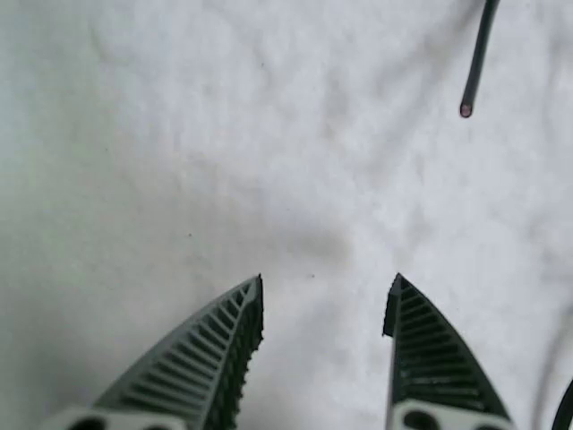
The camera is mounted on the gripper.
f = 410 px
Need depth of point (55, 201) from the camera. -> approx. 139 mm
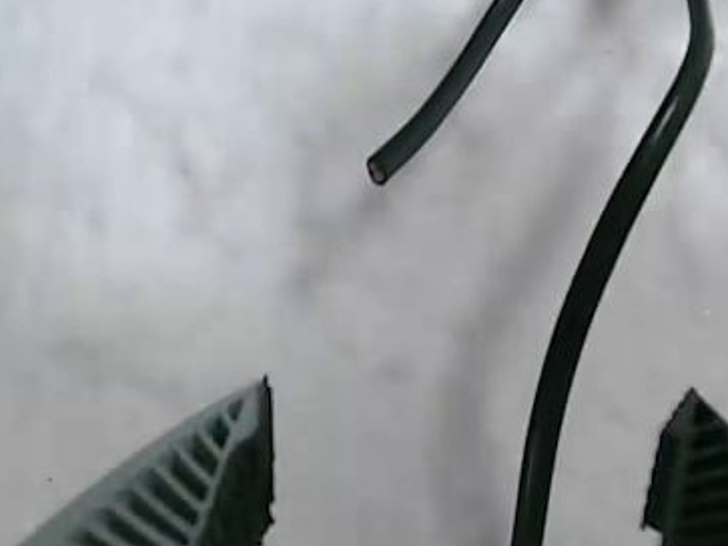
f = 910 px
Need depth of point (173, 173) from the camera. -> approx. 161 mm
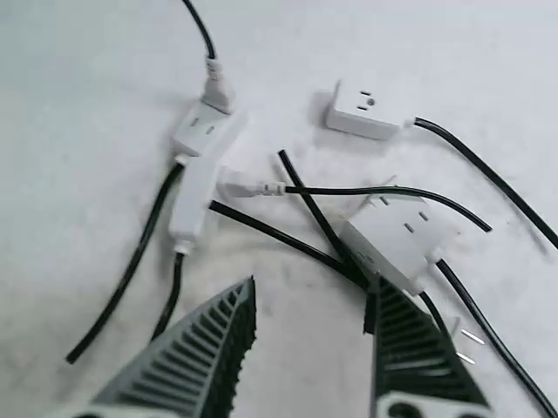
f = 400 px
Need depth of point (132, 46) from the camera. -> approx. 251 mm
